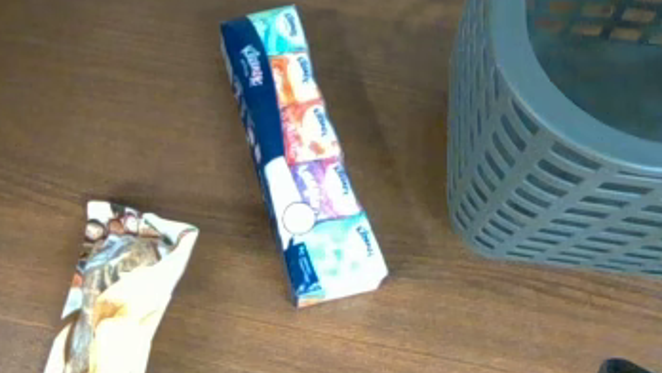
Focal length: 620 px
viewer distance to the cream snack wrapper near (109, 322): 44cm
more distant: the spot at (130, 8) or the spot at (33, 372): the spot at (130, 8)
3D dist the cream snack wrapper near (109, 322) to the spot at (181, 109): 23cm
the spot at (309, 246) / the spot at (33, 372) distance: 24cm
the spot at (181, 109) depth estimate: 58cm
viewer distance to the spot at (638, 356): 53cm
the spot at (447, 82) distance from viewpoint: 62cm
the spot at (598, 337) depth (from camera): 53cm
